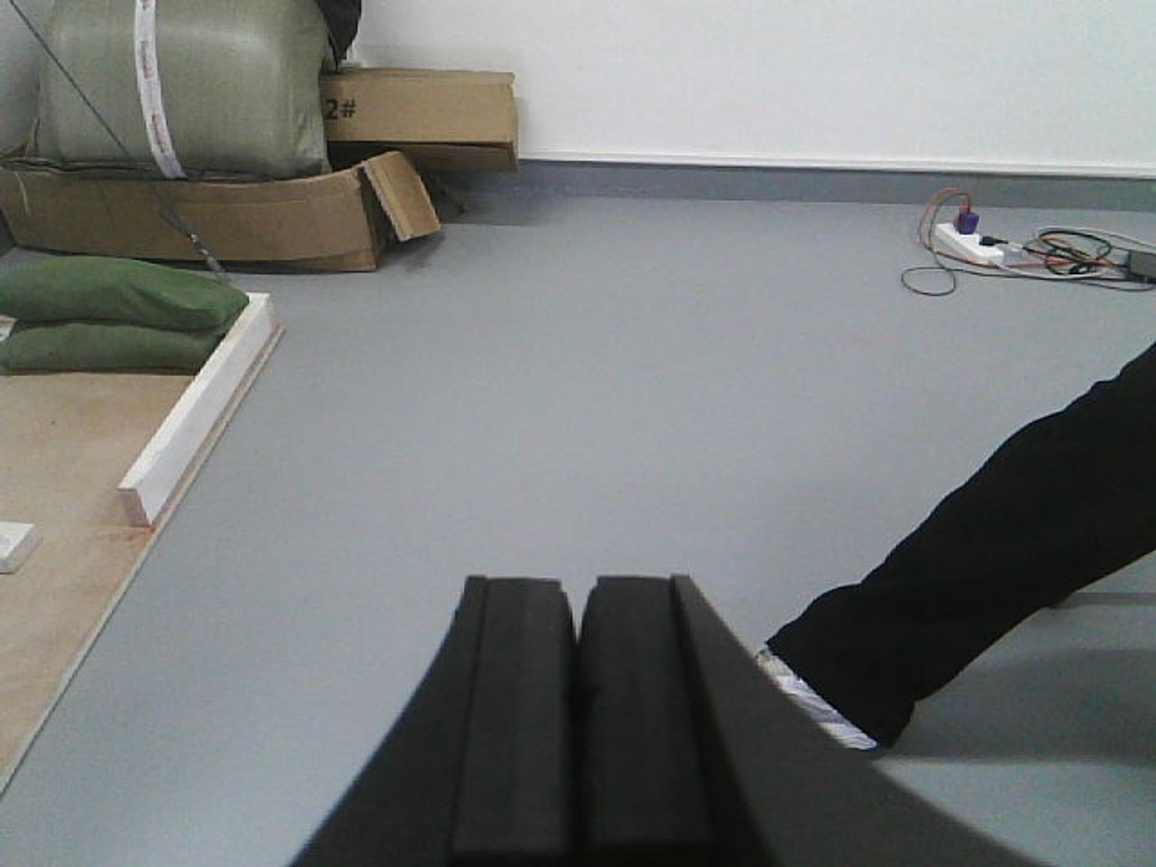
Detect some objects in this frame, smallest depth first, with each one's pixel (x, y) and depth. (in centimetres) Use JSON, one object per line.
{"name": "white wooden block", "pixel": [179, 443], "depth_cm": 153.4}
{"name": "wooden board", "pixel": [67, 441], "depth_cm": 161.7}
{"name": "green sandbag", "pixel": [65, 288], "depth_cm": 174.3}
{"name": "green sandbag", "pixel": [60, 345], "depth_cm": 176.9}
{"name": "cardboard box", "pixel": [340, 221], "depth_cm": 214.3}
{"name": "cardboard box", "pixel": [441, 120], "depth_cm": 228.5}
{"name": "black power adapter", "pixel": [1142, 266], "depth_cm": 230.4}
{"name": "white power strip", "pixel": [947, 239], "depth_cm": 241.9}

